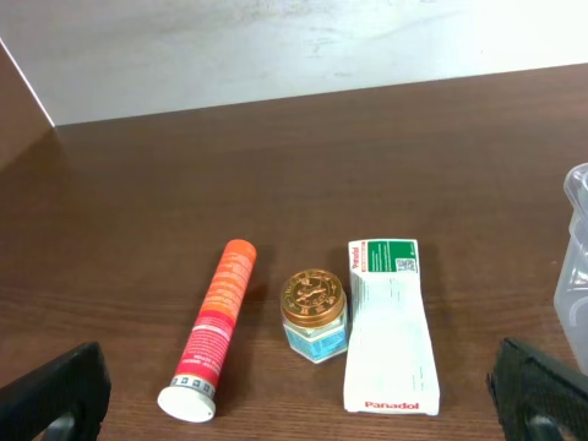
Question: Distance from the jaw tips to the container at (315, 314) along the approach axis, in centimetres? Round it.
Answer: ~12 centimetres

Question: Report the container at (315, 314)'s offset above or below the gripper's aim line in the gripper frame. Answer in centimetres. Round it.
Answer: down: 8 centimetres

